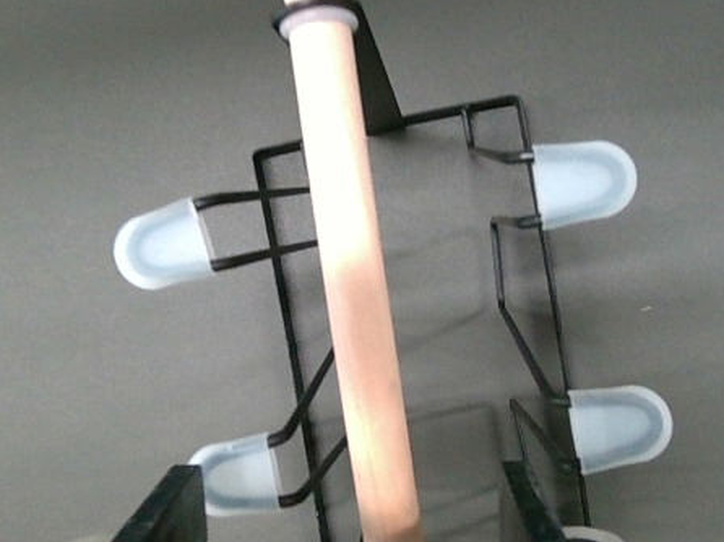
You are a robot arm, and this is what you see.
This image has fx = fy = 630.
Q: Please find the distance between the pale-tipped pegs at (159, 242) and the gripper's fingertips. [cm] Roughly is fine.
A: 9 cm
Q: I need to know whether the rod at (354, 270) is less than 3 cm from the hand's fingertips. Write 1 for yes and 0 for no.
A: 0
